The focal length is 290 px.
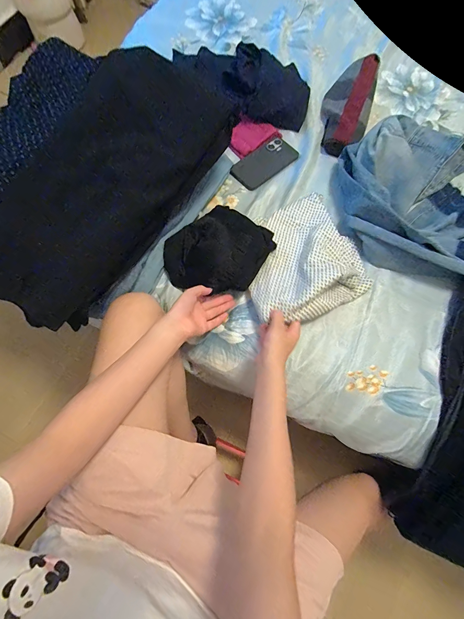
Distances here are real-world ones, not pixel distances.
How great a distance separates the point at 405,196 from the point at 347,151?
0.16m

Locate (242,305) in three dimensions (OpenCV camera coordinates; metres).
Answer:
(0.020, -0.008, 0.560)

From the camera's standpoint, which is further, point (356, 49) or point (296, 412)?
point (356, 49)

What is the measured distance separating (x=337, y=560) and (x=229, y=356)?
0.36 m

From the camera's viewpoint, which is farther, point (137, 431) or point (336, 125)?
point (336, 125)

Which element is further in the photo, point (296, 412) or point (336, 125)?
point (336, 125)

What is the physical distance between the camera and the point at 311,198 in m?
0.63

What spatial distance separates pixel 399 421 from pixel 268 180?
557 mm

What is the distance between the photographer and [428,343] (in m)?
0.54

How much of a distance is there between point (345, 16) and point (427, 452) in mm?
1191

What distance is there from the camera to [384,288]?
0.59 m

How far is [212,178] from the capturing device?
2.030 ft

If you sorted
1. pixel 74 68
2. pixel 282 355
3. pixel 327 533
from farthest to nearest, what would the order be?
pixel 74 68 > pixel 327 533 > pixel 282 355

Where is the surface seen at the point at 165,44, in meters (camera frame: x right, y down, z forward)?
(-0.185, -0.735, 0.815)

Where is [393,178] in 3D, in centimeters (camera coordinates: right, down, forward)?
(33.0, -26.8, 60.1)

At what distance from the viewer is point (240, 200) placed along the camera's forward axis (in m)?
0.65

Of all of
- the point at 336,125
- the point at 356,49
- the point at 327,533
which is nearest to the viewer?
the point at 327,533

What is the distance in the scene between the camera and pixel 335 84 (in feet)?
2.50

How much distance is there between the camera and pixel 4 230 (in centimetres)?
48.9

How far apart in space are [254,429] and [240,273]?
0.27m

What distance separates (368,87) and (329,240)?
0.45m

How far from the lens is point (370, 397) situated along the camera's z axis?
51.1cm

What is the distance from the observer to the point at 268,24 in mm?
887
